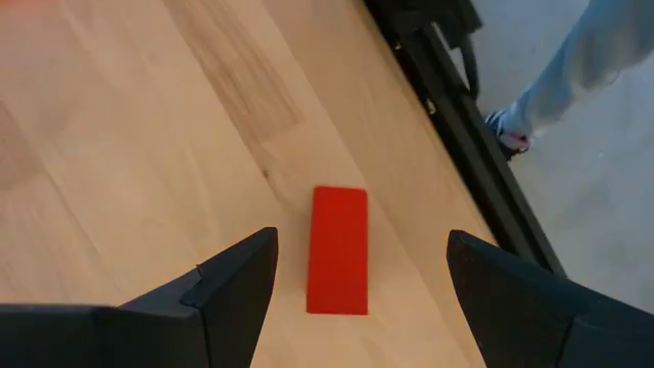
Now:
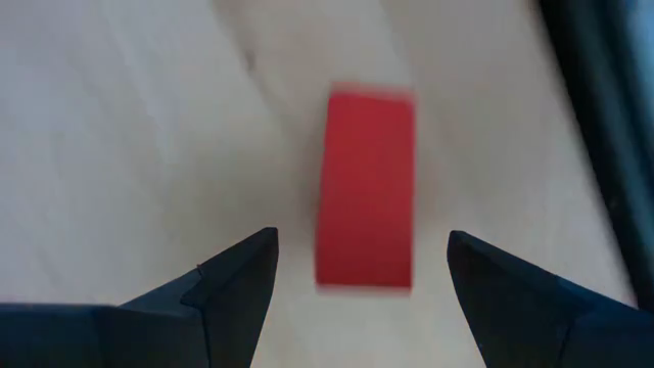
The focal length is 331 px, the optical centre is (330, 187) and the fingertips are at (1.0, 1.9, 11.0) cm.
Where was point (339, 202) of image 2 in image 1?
[319, 257]
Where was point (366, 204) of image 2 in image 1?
[335, 259]
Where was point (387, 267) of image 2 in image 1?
[353, 299]
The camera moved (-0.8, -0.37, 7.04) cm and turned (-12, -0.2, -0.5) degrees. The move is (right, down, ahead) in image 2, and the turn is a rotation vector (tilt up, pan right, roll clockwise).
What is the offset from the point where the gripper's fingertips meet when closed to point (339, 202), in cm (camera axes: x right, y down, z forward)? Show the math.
In image 1: (319, 257)
Lens distortion: small
With the camera's turn undone = (319, 257) rotated by (12, 0.2, 0.5) degrees = (320, 187)
Parallax in x = 320 - 339 = -19 px
Pixels from centre = 320 - 330 = -10 px
Depth = (focal length × move right - pixels from centre × move ahead) / parallax = (331 × (-0.8) - (-10) × 7.04) / (-19) = (-264.8 - (-70.4)) / (-19) = -194.4 / (-19) = 10.2 cm
Right of the camera = (x - centre x) × depth / focal length = (339 - 330) × 10.2 / 331 = 0.3 cm
Down from the camera = (y - centre y) × depth / focal length = (202 - 187) × 10.2 / 331 = 0.5 cm
Offset = (right, down, depth) - fingertips = (0.3, 0.5, 10.2) - (1.0, 1.9, 11.0) = (-0.7, -1.4, -0.8) cm
If I closed now, would that point be between the fingertips? maybe
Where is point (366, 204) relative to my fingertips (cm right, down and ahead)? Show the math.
In image 1: (335, 259)
Lens distortion: small
With the camera's turn undone = (335, 259) rotated by (12, 0.2, 0.5) degrees = (336, 189)
Parallax in x = 336 - 366 = -30 px
Pixels from centre = 336 - 330 = 6 px
Depth = (focal length × move right - pixels from centre × move ahead) / parallax = (331 × (-0.8) - 6 × 7.04) / (-30) = (-264.8 - 42.24) / (-30) = -307.04 / (-30) = 10.2 cm
Right of the camera = (x - centre x) × depth / focal length = (366 - 330) × 10.2 / 331 = 1.1 cm
Down from the camera = (y - centre y) × depth / focal length = (204 - 187) × 10.2 / 331 = 0.5 cm
Offset = (right, down, depth) - fingertips = (1.1, 0.5, 10.2) - (1.0, 1.9, 11.0) = (0.1, -1.4, -0.8) cm
If I closed now, would that point be between the fingertips? maybe
